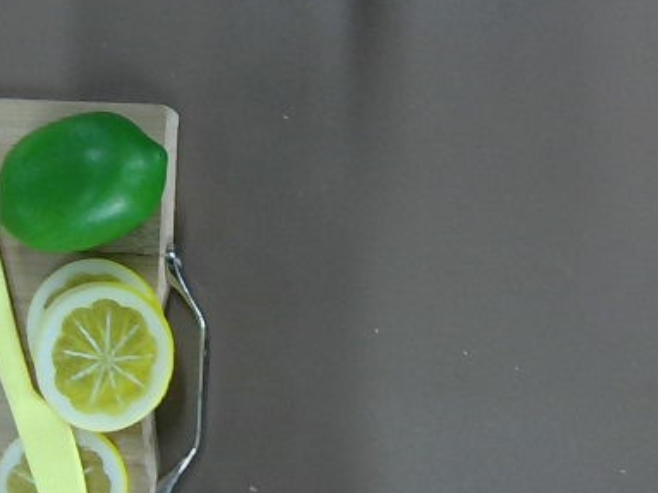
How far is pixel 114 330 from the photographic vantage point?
32.3 centimetres

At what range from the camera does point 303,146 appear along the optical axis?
348 millimetres

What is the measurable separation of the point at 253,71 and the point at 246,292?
0.098 metres

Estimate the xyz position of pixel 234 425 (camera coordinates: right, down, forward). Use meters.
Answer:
(-0.042, 0.078, 0.352)

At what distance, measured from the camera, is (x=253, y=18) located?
0.349 m

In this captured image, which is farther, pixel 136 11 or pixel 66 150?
pixel 136 11

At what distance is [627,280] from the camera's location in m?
0.338

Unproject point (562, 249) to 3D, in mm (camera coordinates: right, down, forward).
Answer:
(100, 1, 340)

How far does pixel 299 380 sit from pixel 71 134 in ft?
0.465

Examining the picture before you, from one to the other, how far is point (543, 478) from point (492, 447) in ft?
0.082

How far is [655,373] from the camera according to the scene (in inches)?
13.30

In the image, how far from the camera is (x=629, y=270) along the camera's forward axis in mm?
338

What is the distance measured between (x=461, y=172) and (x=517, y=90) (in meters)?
0.043

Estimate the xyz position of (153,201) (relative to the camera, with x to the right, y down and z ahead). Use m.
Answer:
(-0.069, -0.018, 0.312)

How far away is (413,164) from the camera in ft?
1.130

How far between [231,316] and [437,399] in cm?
9.7

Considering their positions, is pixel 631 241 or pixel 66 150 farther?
pixel 631 241

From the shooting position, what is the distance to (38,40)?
1.169 ft

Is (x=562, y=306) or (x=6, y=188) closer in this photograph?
(x=6, y=188)

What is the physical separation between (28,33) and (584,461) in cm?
31.0

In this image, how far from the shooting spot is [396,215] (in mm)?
345
